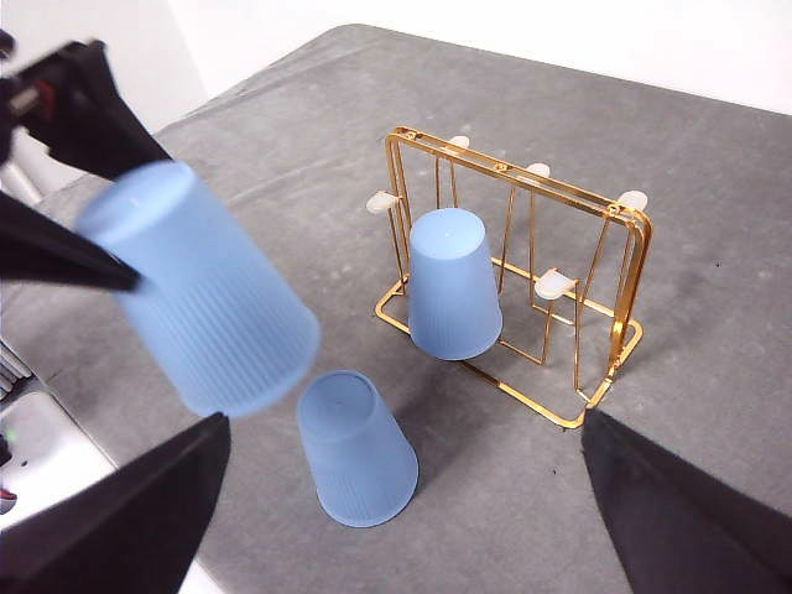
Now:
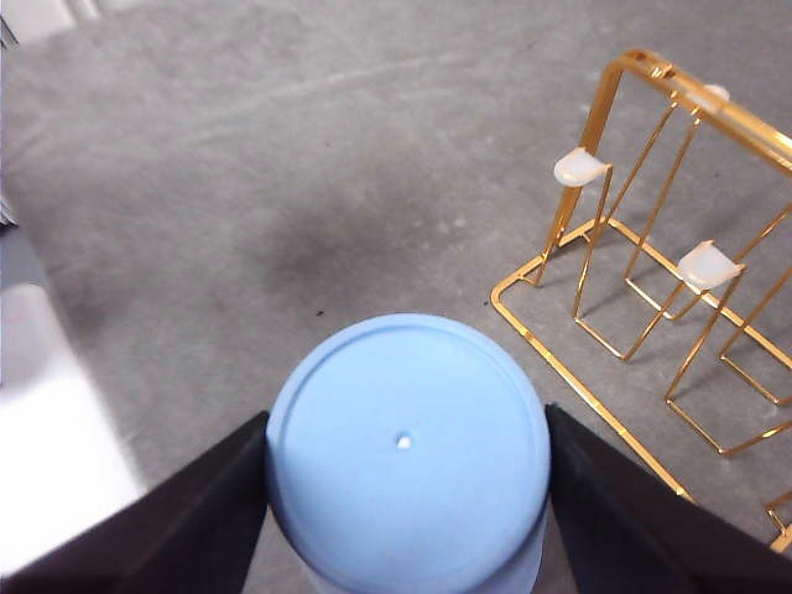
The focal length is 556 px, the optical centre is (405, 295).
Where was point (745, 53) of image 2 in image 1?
[529, 110]
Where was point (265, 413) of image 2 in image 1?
on the gripper
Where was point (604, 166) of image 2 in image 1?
[397, 197]
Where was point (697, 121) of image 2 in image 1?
[451, 164]
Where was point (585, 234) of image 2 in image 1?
hidden
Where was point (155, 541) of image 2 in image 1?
on the gripper
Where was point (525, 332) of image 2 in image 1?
[402, 326]
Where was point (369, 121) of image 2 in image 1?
[270, 218]
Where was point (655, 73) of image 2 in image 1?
[409, 138]
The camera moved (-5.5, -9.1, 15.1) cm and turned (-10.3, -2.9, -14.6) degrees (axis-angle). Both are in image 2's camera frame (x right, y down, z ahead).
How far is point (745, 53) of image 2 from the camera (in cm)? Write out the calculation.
In image 1: (529, 110)
Lens distortion: small
With the camera's turn undone = (529, 110) rotated by (10.3, 2.9, 14.6) degrees = (630, 34)
Parallax in x = 630 - 745 = -115 px
Pixels from centre = 630 - 405 = 225 px
Depth = (focal length · move right - pixels from centre · move ahead) / parallax = (556 · (-5.5) - 225 · 15.1) / (-115) = (-3058 - 3397.5) / (-115) = -6455.5 / (-115) = 56.1 cm
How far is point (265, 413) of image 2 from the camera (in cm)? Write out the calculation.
In image 1: it moves with the camera, so can't triangulate
Depth by eye ≈ 11.9 cm
